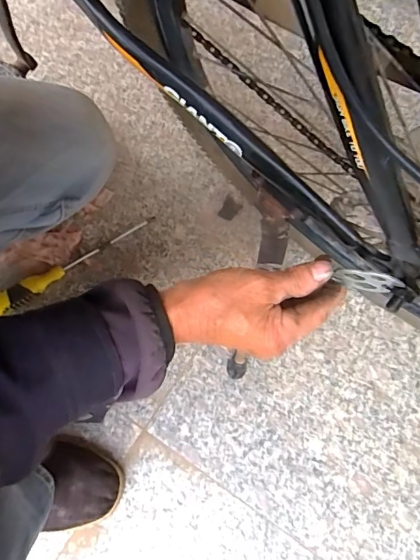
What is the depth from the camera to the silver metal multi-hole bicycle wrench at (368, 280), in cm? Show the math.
Edges: (331, 277), (405, 285)
True size across the view ~ 5.4 cm
Apparent size = sqrt((405 - 331)**2 + (285 - 277)**2) = 74 px
Focal length ~ 420 px
Depth = focal length * true size / apparent size = 420 * 5.4 / 74 = 30.6 cm
